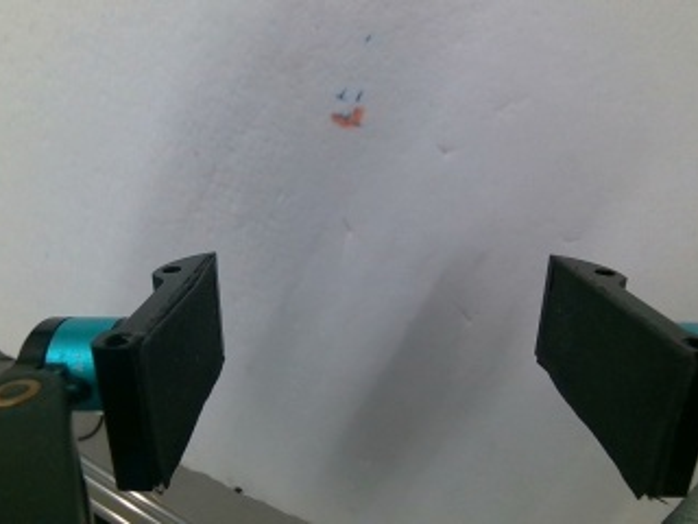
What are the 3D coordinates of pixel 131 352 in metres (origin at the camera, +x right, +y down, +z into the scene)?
(-0.030, 0.012, 0.064)

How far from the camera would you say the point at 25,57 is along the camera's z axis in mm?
146

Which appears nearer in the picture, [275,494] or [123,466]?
[123,466]

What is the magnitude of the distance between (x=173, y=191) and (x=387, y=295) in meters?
0.08

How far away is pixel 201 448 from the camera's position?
0.17m

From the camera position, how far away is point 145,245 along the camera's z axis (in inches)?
6.14

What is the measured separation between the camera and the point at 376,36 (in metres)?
0.13

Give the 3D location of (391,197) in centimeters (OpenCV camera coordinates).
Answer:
(1.3, -1.9, 14.2)

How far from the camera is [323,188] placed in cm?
14.4

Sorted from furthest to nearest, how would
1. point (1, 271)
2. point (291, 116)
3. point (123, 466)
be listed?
1. point (1, 271)
2. point (291, 116)
3. point (123, 466)

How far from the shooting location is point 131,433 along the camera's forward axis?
0.07 metres

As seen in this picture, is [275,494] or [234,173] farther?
[275,494]

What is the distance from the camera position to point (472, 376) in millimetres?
155

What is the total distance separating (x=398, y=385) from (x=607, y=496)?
0.261 ft

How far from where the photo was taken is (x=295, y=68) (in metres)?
0.14

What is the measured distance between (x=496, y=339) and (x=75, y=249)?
0.14 m

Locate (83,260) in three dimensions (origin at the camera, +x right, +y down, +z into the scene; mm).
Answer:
(-92, 0, 160)

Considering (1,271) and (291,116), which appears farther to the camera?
(1,271)

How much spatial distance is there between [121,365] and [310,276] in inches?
3.55

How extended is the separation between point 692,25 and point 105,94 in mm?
167

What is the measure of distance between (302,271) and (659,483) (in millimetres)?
106

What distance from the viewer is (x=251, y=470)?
0.17 meters

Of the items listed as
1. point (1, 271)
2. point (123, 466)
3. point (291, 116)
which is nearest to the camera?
point (123, 466)
